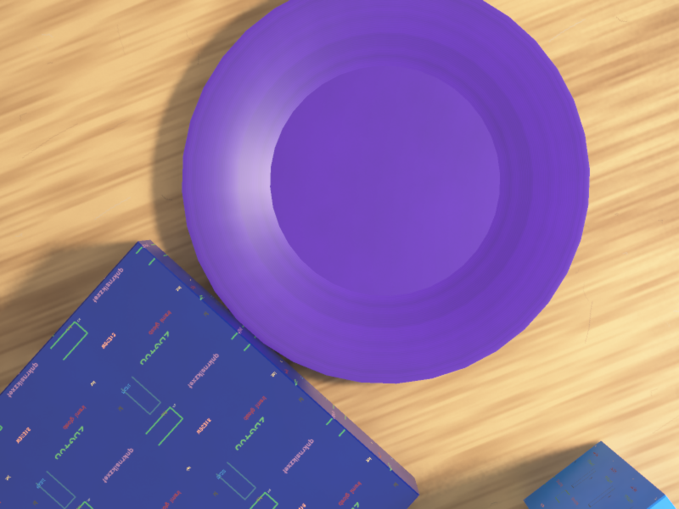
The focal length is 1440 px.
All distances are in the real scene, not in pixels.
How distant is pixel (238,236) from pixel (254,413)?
10.7 cm.
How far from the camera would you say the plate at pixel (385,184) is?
84.4 cm.
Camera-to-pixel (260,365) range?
79.6 cm.
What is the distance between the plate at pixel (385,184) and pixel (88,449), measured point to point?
22.8 cm.
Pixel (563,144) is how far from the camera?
83.1 cm.
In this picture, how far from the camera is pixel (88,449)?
79.7 cm.
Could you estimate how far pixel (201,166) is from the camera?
83.1 cm.
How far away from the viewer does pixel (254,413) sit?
79.7 cm.
